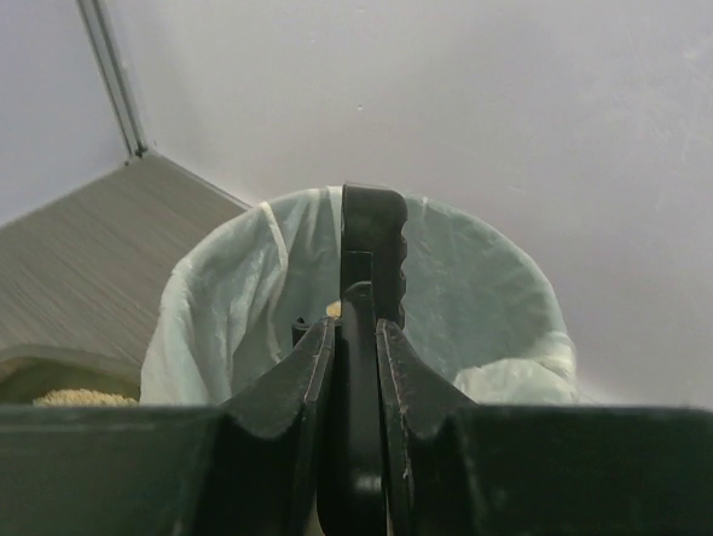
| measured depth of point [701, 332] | 43 centimeters |
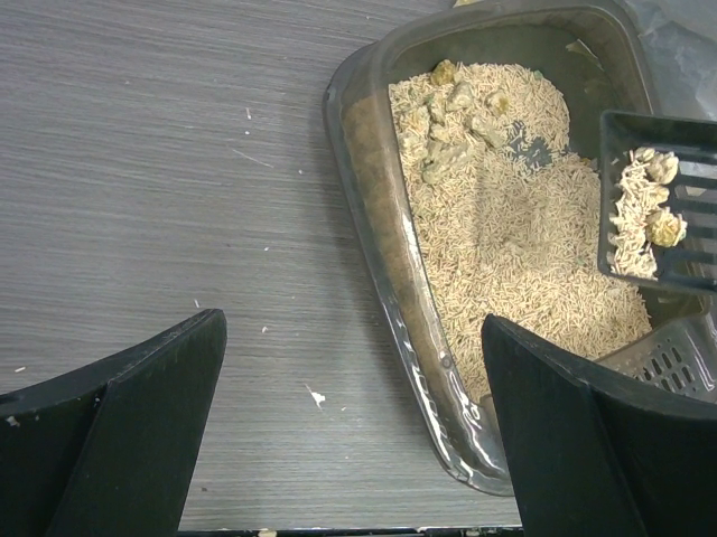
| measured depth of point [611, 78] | 35 centimeters |
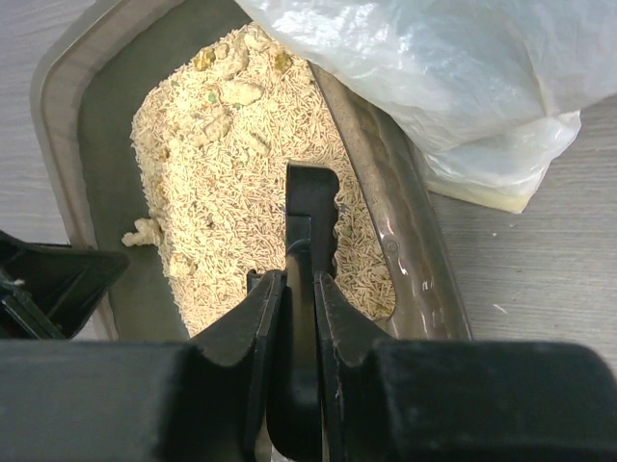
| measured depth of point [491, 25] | 13 centimeters |
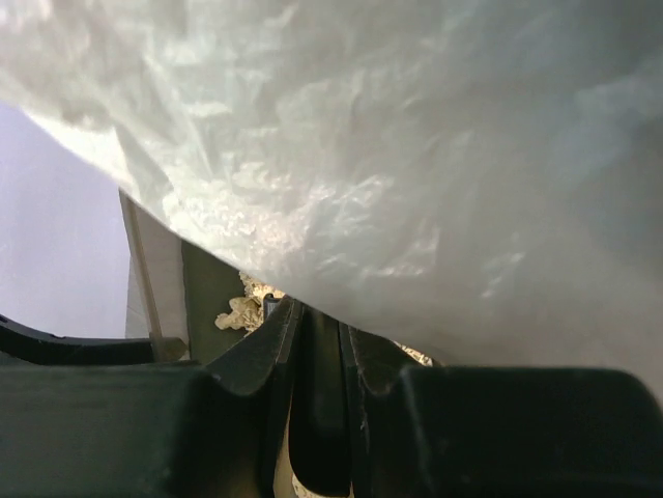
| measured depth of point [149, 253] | 29 centimeters |
